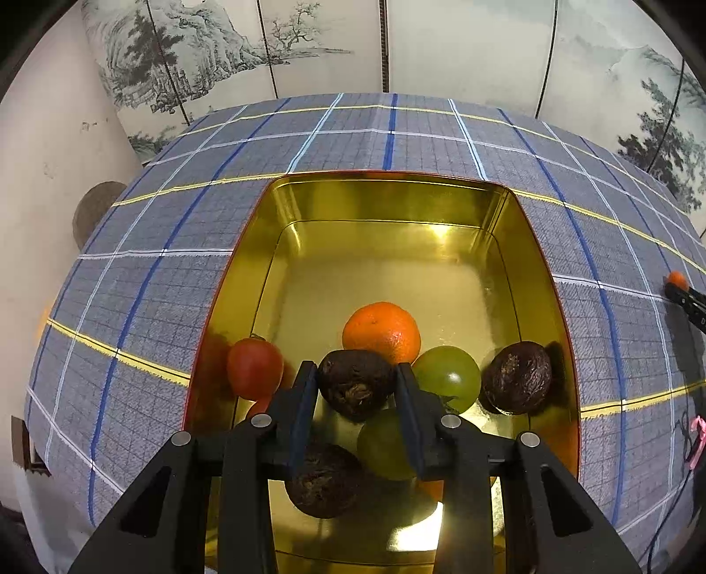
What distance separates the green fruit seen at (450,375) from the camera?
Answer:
I'd estimate 116 millimetres.
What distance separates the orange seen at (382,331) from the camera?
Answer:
I'd estimate 129 millimetres.
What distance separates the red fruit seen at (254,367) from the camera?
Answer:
I'd estimate 127 millimetres.
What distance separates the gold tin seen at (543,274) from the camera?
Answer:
I'd estimate 125 millimetres.
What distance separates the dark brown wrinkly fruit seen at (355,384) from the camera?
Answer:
I'd estimate 104 millimetres.
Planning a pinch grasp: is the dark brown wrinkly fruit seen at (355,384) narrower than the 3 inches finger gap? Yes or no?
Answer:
Yes.
